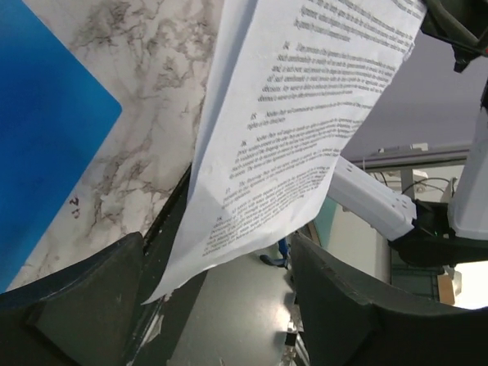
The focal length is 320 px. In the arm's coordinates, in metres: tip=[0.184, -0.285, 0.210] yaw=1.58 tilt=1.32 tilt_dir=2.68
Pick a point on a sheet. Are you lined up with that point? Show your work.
Sheet: at (318, 61)
Where the gripper would land if lowered straight down: (192, 241)
Error right in the image ~ 0.017 m
Error up in the image ~ 0.087 m
Image right, in the arm's axes = (cos(yaw), sin(yaw)) = (cos(1.58), sin(1.58)) = (-0.009, 1.000)
Image up, in the arm's axes = (-sin(yaw), cos(yaw)) = (-1.000, -0.009)
Move = error right * image right + error up * image up = 0.017 * (-0.009, 1.000) + 0.087 * (-1.000, -0.009) = (-0.087, 0.016) m
Goal = tip + move = (0.184, -0.285) + (-0.087, 0.016) = (0.097, -0.269) m
Distance to move = sqrt((-0.087)**2 + 0.016**2) = 0.088 m
Lined up (within 0.02 m)? 0.088 >= 0.02, so no
